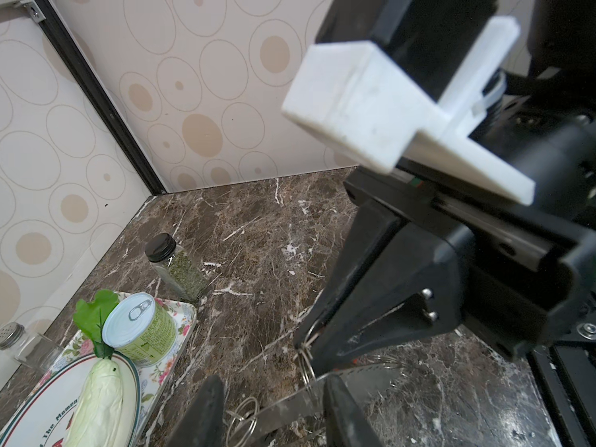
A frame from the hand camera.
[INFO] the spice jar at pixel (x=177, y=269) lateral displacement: 13.7 centimeters left
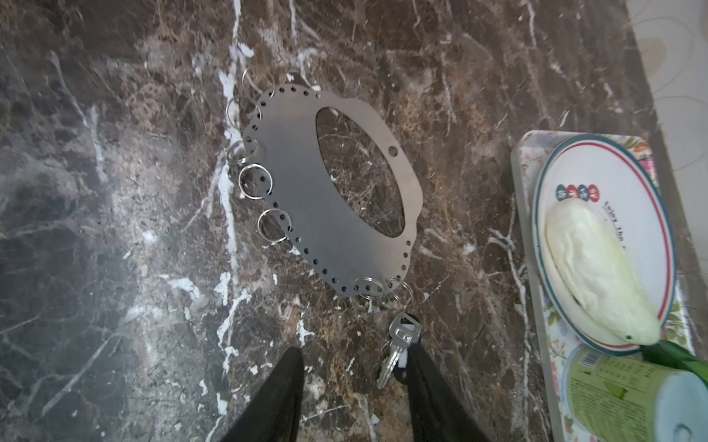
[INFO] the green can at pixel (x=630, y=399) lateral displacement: 21.4 centimeters right
